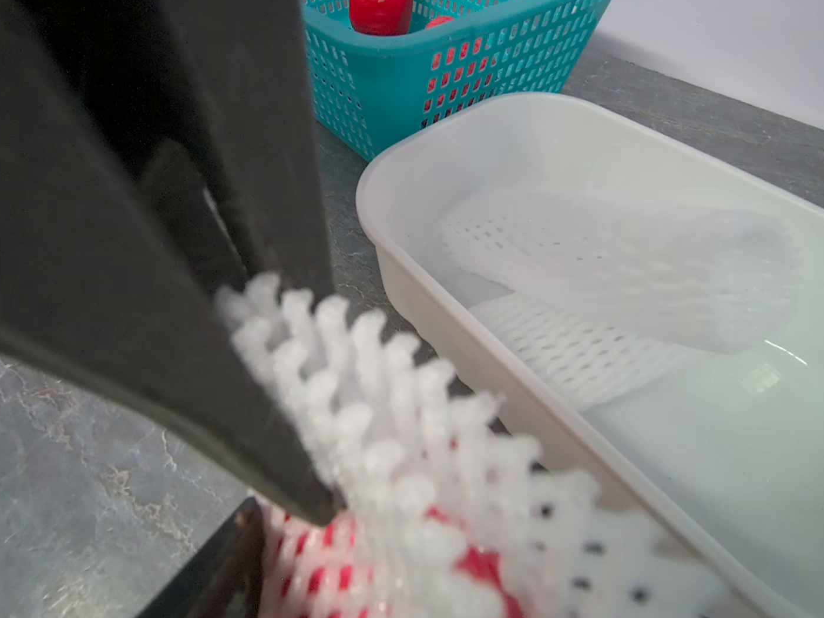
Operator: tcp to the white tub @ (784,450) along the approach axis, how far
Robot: 6.7cm
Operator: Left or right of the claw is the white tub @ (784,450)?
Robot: right
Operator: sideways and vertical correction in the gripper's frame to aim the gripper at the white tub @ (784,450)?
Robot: 17.1cm to the right, 4.8cm down
